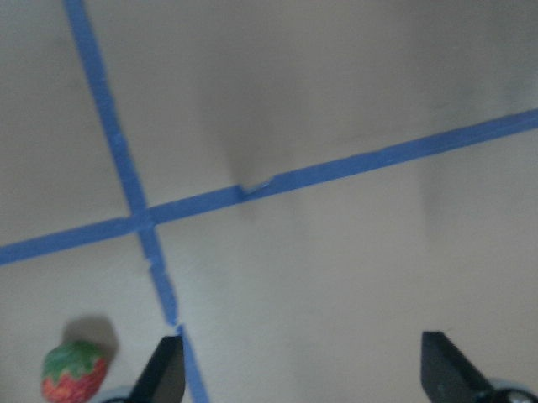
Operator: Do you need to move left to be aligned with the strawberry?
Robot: Yes
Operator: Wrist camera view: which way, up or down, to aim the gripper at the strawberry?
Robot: The answer is down.
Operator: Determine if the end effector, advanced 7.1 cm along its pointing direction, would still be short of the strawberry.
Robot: No
